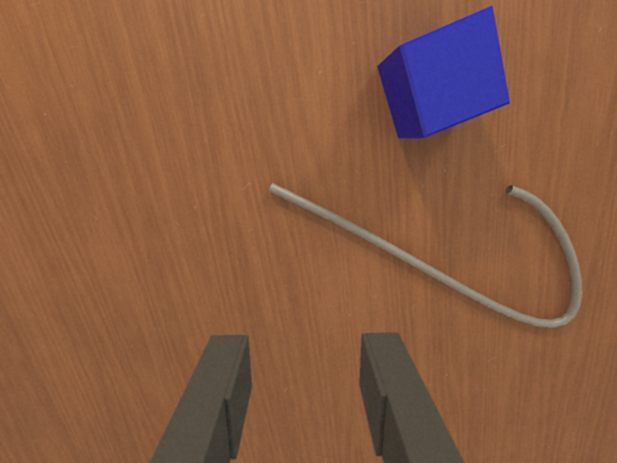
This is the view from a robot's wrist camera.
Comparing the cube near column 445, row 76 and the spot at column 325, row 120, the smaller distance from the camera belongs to the cube near column 445, row 76.
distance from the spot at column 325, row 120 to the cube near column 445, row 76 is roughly 2.6 inches
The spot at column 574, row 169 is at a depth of 7.4 inches.
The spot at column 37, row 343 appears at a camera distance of 8.4 inches.
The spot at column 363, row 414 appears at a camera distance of 9.5 inches.
